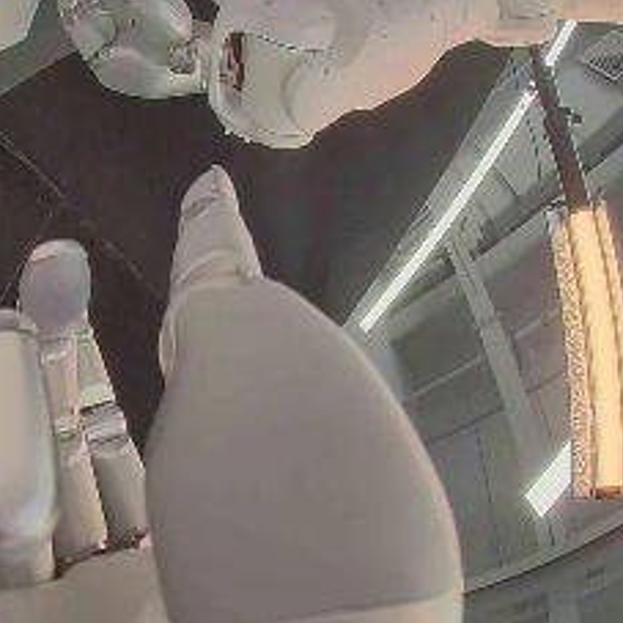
Question: Which of these two is further from the camera: the spot at pixel (462, 467), the spot at pixel (311, 204)? Answer in JSON.
Answer: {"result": "spot at pixel (462, 467)"}

Question: Looking at this photo, what's the depth of the spot at pixel (314, 223) (m)? Answer in JSON.
Answer: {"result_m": 1.25}

Question: Find the depth of the spot at pixel (295, 179). (Unit: m) Answer in JSON.
Answer: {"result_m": 1.15}

